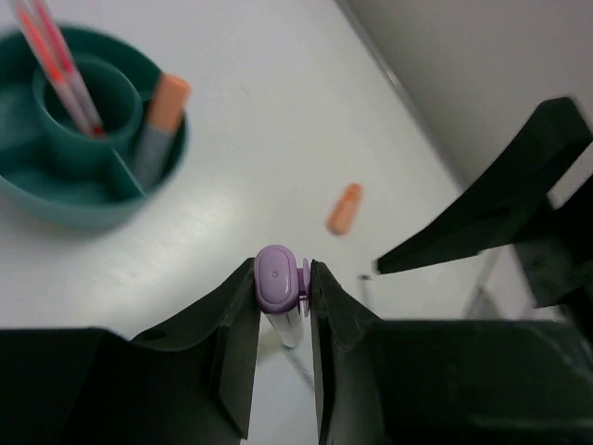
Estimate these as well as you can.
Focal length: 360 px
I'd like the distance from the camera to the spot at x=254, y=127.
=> It's about 460 mm away.
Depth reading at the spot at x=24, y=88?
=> The spot at x=24, y=88 sits about 305 mm away.
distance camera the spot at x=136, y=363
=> Its depth is about 44 mm.
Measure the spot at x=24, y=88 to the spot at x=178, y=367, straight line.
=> It's about 360 mm.
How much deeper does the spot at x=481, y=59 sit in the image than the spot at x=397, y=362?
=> My estimate is 588 mm.
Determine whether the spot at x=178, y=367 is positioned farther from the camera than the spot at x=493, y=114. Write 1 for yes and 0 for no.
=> 0
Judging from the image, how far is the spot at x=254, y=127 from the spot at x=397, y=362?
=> About 452 mm apart.
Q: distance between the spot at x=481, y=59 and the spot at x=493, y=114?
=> I get 102 mm.
